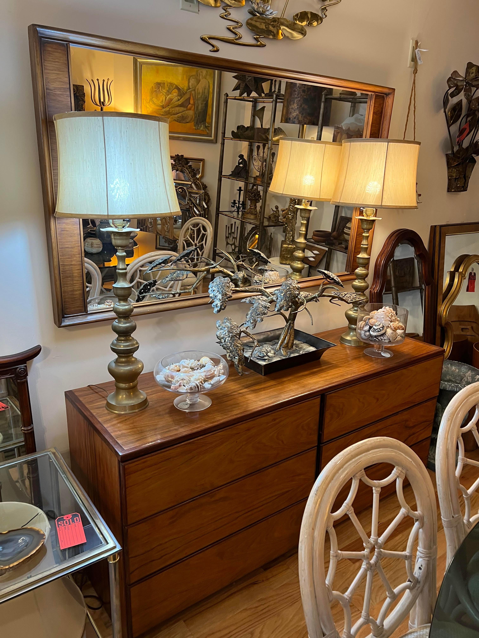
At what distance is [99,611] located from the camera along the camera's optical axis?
5.21ft

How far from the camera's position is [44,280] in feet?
4.70

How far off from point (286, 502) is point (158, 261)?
956mm

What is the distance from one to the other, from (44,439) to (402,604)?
3.78 feet

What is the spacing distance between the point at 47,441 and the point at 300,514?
933 millimetres

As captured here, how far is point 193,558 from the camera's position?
1.48 metres

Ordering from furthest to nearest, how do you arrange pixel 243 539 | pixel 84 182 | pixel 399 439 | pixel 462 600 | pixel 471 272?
pixel 471 272 > pixel 399 439 > pixel 243 539 > pixel 84 182 > pixel 462 600

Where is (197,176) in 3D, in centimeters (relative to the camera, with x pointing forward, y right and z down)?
(161, -14, -48)

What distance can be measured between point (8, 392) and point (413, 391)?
155cm

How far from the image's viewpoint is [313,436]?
1695mm

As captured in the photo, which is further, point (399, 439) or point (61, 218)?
point (399, 439)

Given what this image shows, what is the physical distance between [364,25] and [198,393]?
1.63m

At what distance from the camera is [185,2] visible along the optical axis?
147cm

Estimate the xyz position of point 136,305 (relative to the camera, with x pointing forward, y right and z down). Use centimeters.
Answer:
(161, -35, -5)

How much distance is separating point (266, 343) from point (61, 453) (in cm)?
84

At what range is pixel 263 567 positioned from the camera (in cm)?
179

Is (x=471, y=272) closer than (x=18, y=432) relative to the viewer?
No

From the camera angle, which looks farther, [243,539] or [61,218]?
[243,539]

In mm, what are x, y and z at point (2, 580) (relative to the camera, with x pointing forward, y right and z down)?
(1034, -513, 568)

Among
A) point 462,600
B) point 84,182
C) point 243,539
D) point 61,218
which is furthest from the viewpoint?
point 243,539

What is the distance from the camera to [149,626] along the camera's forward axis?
1.46 meters

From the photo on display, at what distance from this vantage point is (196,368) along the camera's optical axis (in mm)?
1474

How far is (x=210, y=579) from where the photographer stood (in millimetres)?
1561
